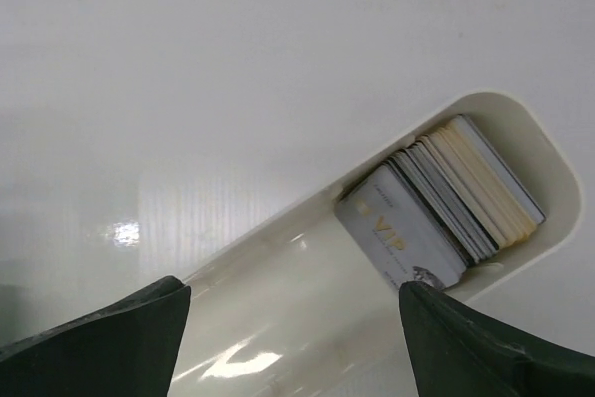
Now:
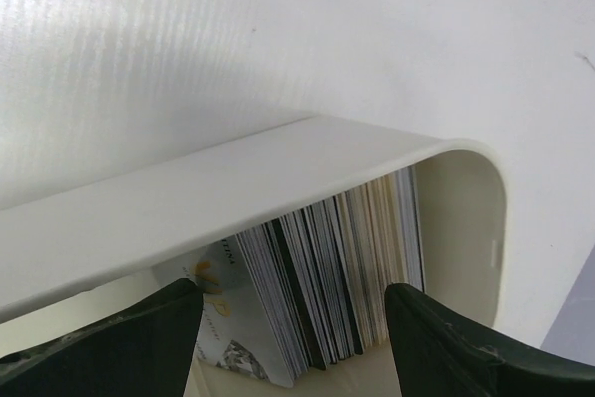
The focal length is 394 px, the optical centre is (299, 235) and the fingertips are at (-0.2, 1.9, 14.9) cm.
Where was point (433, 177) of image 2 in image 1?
[491, 125]
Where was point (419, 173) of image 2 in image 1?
[482, 128]
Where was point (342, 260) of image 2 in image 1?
[451, 184]
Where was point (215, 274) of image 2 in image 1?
[385, 220]
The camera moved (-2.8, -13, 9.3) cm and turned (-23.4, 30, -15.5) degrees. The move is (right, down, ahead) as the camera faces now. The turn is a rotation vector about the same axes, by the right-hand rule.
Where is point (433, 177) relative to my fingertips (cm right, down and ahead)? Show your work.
Same point in image 1: (491, 125)
Lens distortion: small
Without the rotation = (491, 125) rotated by (23.4, -30, 15.5) degrees = (331, -18)
Disparity in y = -18 - 177 = -195 px
Pixels from centre = -18 - 235 = -253 px
Depth = (focal length * move down - pixels from centre * move ahead) / disparity = (394 * (-13) - (-253) * 9.3) / (-195) = (-5122 - (-2352.9)) / (-195) = -2769.1 / (-195) = 14.2 cm
Right of the camera = (x - centre x) * depth / focal length = (433 - 299) * 14.2 / 394 = 4.8 cm
Down from the camera = (y - centre y) * depth / focal length = (177 - 235) * 14.2 / 394 = -2.1 cm
Offset = (right, down, depth) - fingertips = (4.8, -2.1, 14.2) - (-0.2, 1.9, 14.9) = (5.0, -4.0, -0.7) cm
Between the fingers? no
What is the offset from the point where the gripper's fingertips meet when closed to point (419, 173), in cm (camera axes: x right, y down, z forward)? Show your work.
Same point in image 1: (482, 128)
Lens distortion: small
Without the rotation = (482, 128) rotated by (23.4, -30, 15.5) degrees = (322, -19)
Disparity in y = -19 - 173 = -192 px
Pixels from centre = -19 - 235 = -254 px
Depth = (focal length * move down - pixels from centre * move ahead) / disparity = (394 * (-13) - (-254) * 9.3) / (-192) = (-5122 - (-2362.2)) / (-192) = -2759.8 / (-192) = 14.4 cm
Right of the camera = (x - centre x) * depth / focal length = (419 - 299) * 14.4 / 394 = 4.4 cm
Down from the camera = (y - centre y) * depth / focal length = (173 - 235) * 14.4 / 394 = -2.3 cm
Offset = (right, down, depth) - fingertips = (4.4, -2.3, 14.4) - (-0.2, 1.9, 14.9) = (4.6, -4.2, -0.5) cm
Between the fingers? no
